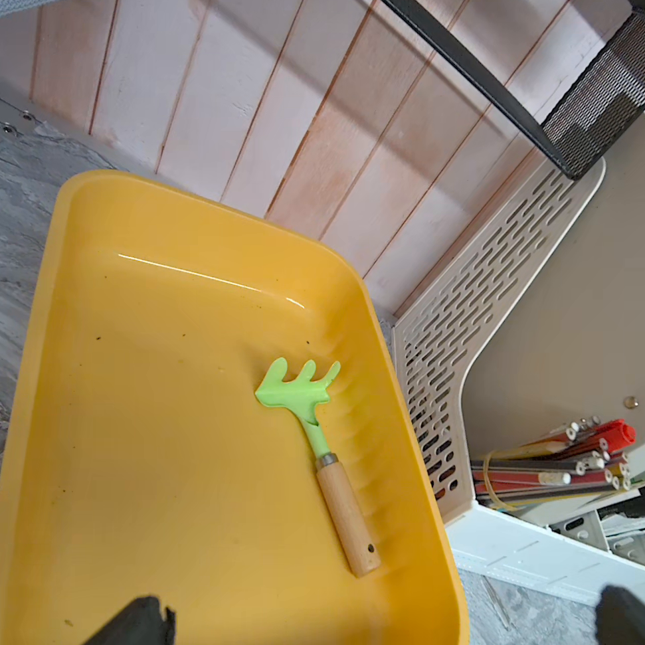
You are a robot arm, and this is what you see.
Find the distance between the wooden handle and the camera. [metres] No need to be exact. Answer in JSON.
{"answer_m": 0.34}
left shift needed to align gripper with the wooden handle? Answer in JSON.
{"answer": true}
